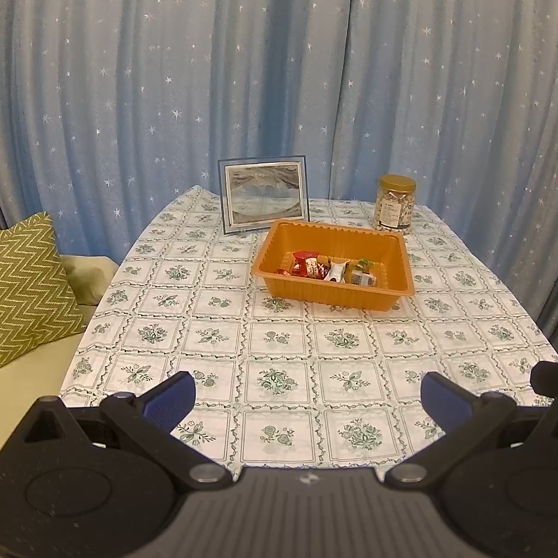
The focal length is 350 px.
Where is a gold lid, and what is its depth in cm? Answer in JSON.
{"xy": [398, 183], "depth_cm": 79.9}
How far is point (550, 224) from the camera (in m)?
1.21
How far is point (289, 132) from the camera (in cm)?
94.8
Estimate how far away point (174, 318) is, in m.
0.54
